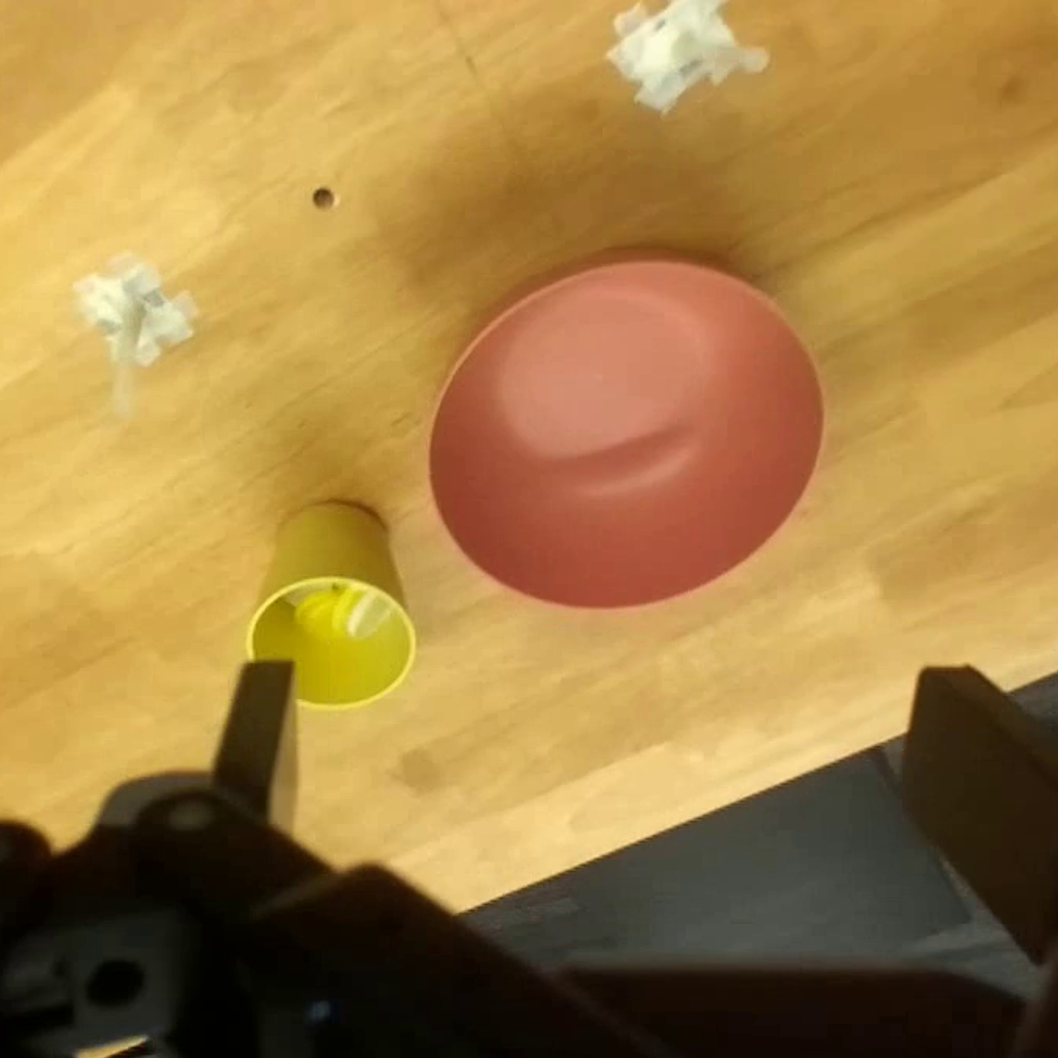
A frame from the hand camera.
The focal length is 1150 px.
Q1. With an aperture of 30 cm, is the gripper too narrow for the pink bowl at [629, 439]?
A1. no

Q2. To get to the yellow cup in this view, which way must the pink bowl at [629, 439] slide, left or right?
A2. left

